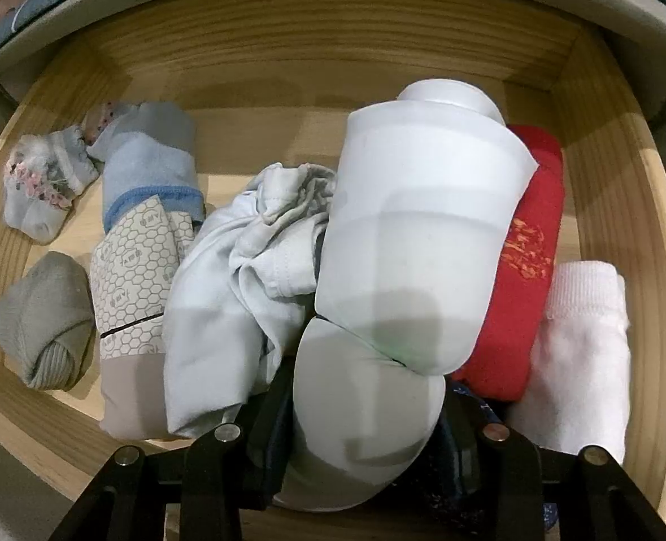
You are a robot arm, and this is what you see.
Prompt: Along the viewing direction, how far away is the spot at x=82, y=108, in cm?
Response: 21.9 centimetres

Prompt: Which has more distance from the camera: the spot at x=560, y=348 or the spot at x=451, y=450?
Response: the spot at x=560, y=348

Prompt: How far do you reckon the spot at x=560, y=348 is from the spot at x=451, y=450, in cm?
Response: 7.6 centimetres

Prompt: From the spot at x=357, y=187, how far is the spot at x=245, y=414, in cm?
Response: 6.5 centimetres

Prompt: I want the one farther from the camera, the spot at x=501, y=376 or the spot at x=245, y=414.
Response: the spot at x=501, y=376

